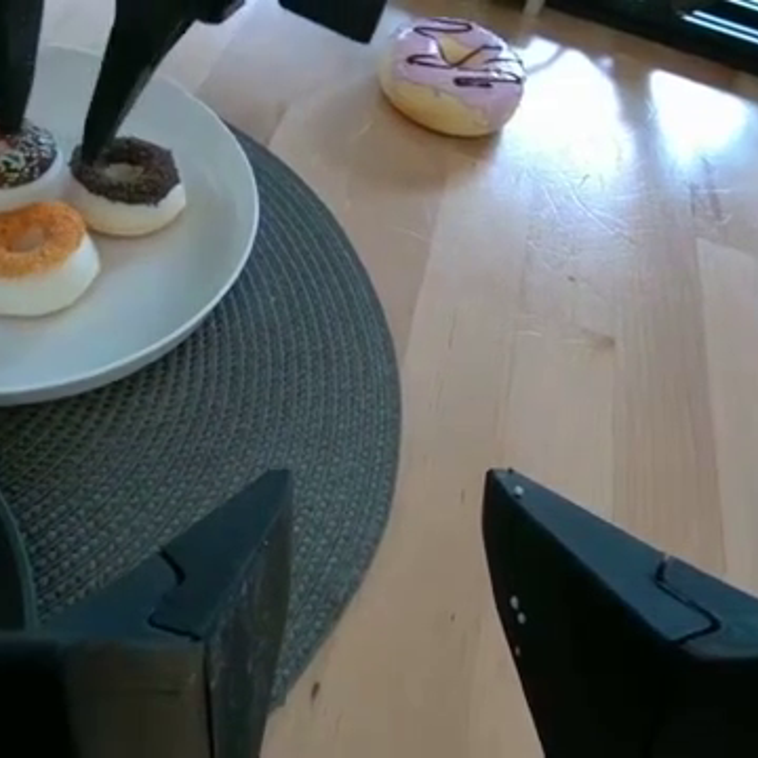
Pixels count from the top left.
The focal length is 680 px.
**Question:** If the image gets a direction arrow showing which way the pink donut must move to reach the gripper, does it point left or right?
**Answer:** left

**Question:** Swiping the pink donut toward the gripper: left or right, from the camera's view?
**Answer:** left

